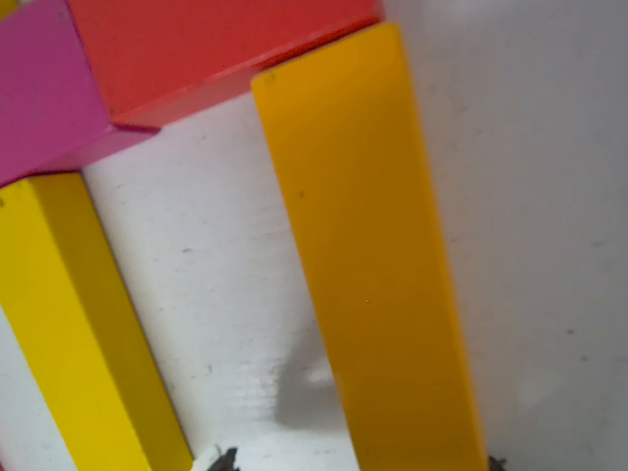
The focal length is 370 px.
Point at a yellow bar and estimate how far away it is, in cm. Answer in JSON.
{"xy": [336, 100], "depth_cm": 6.9}
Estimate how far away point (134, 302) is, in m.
0.110
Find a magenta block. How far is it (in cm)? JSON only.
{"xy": [5, 109], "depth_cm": 8.6}
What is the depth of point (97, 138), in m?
0.083
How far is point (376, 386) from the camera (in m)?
0.082
